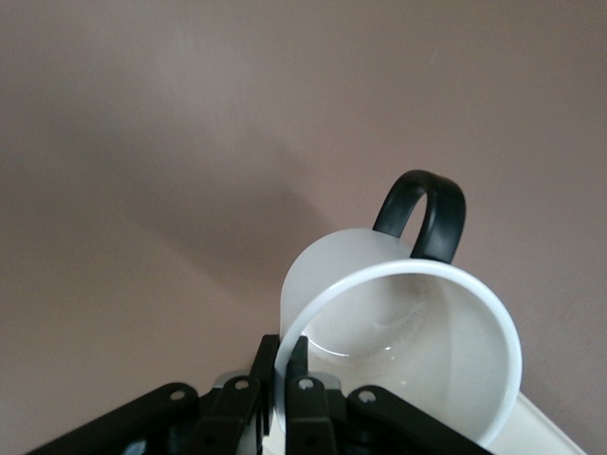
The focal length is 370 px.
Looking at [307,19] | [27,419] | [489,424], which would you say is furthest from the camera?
[27,419]

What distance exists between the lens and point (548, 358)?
1.087 feet

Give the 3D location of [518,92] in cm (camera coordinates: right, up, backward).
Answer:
(18.6, 12.2, -32.0)

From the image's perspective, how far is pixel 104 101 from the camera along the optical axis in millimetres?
327

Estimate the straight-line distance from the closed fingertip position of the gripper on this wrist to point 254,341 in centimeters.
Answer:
17.9

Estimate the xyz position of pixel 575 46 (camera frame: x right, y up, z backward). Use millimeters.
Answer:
(234, 161, -318)

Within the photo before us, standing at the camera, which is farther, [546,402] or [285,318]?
[546,402]

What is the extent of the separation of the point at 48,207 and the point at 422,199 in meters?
0.33

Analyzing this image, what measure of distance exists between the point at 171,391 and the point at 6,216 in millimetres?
328

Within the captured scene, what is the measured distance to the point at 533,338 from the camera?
1.086ft

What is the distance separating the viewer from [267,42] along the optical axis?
32.2 cm

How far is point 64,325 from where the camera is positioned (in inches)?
13.29

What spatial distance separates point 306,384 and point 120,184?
0.936 feet

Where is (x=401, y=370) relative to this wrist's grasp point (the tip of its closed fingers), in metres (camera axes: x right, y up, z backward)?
(0.060, -0.009, -0.025)

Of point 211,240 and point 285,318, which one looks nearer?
point 285,318

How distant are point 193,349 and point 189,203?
0.13 m

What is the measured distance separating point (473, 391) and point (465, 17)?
0.31 meters

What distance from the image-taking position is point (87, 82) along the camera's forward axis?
32.6 centimetres

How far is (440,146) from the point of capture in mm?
324

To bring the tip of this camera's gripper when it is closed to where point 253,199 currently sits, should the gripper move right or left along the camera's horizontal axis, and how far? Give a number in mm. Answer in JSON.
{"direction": "left", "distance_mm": 37}

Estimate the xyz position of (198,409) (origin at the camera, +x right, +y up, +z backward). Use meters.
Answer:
(-0.033, -0.054, -0.111)

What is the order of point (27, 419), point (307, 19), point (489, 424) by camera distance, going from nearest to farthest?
1. point (489, 424)
2. point (307, 19)
3. point (27, 419)

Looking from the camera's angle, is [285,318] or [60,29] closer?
[285,318]

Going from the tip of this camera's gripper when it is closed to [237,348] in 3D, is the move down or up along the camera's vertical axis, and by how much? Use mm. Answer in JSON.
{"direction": "down", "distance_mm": 45}

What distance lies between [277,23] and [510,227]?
0.28m

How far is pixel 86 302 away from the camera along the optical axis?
1.103 ft

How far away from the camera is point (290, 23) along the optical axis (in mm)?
321
